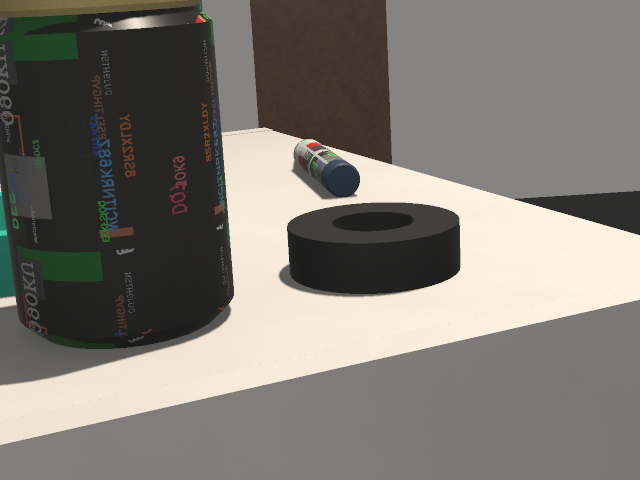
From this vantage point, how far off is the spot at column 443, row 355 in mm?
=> The z-distance from the camera to the spot at column 443, row 355 is 316 millimeters.
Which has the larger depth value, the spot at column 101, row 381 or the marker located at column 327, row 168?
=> Between the marker located at column 327, row 168 and the spot at column 101, row 381, the one that lies farther from the camera is the marker located at column 327, row 168.
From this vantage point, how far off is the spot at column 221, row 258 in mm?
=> From the viewpoint of this photo, the spot at column 221, row 258 is 341 millimeters away.
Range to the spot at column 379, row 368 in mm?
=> The distance from the camera to the spot at column 379, row 368 is 307 millimeters.
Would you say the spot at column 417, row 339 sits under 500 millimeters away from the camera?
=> Yes.
